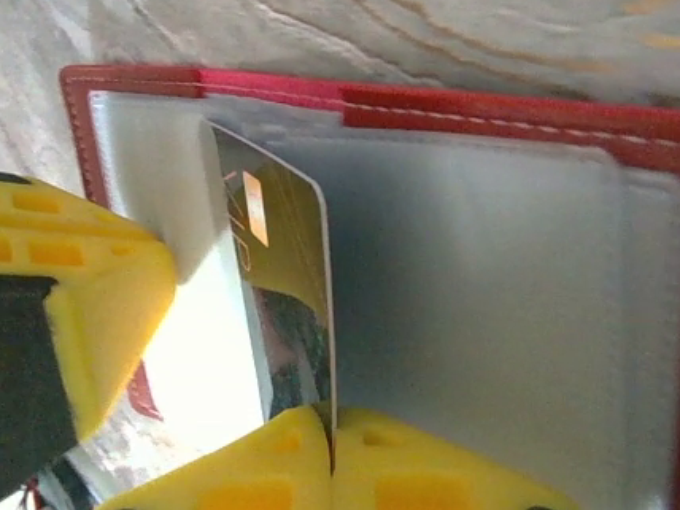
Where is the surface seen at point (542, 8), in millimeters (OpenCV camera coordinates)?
(23, -27, 67)

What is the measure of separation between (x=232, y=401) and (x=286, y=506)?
0.09 meters

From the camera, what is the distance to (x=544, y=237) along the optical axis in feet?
0.25

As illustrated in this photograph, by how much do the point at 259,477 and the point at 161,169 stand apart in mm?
82

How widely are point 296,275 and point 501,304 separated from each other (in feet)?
0.11

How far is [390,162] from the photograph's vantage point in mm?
88

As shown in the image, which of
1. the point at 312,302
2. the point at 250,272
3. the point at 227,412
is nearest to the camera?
the point at 312,302

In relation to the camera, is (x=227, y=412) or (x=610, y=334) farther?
(x=227, y=412)

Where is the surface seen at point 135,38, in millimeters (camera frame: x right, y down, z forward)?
(-45, -48, 133)

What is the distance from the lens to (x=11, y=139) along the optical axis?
22.5 centimetres

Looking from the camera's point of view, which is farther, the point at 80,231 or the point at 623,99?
the point at 80,231

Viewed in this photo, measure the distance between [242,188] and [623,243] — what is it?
0.213ft

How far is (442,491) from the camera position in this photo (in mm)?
74

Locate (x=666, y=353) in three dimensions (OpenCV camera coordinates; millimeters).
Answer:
(36, 11, 71)

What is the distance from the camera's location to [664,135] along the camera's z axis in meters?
0.06

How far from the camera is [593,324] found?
7.6 cm

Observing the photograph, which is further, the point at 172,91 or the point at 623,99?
the point at 172,91

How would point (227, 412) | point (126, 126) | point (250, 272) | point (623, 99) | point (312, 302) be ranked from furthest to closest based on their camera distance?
1. point (227, 412)
2. point (126, 126)
3. point (250, 272)
4. point (312, 302)
5. point (623, 99)

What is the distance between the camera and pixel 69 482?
1.211 ft

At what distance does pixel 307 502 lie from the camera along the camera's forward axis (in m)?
0.07

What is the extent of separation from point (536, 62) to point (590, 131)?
0.01 meters

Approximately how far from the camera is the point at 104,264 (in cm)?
12.2
